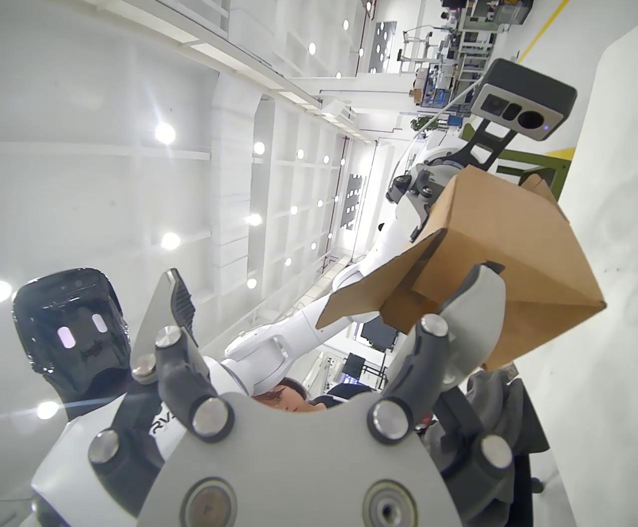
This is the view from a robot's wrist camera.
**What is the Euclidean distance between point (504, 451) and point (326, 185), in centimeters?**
About 631.0 cm

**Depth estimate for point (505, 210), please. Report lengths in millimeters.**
About 131 mm

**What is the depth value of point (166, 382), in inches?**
About 2.4 in

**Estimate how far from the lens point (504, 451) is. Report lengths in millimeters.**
About 63 mm

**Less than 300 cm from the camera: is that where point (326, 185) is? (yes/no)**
No

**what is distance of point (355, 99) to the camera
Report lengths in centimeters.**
About 417.1 cm

